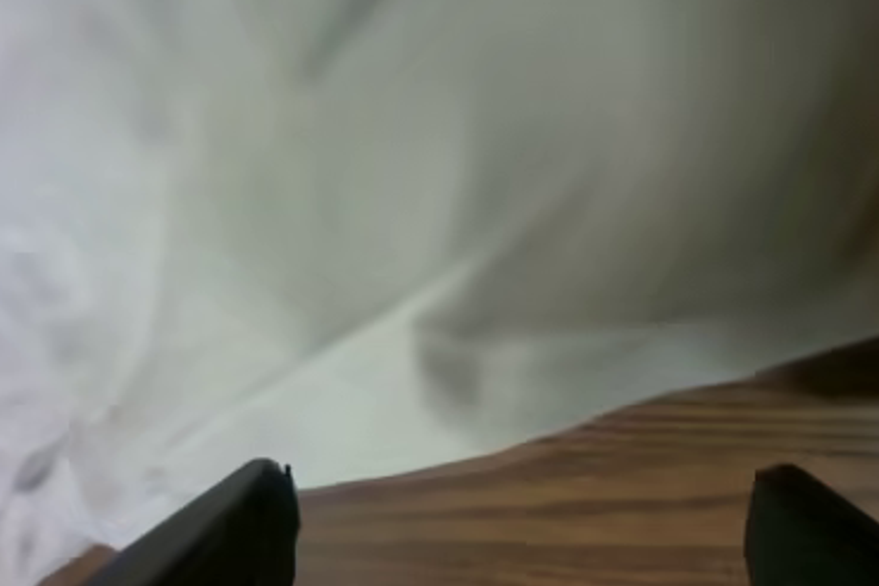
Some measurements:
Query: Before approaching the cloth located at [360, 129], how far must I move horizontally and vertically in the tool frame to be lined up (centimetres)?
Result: The gripper should go 2.7 cm left and 3.1 cm up.
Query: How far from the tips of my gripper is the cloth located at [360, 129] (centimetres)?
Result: It measures 6.6 cm.
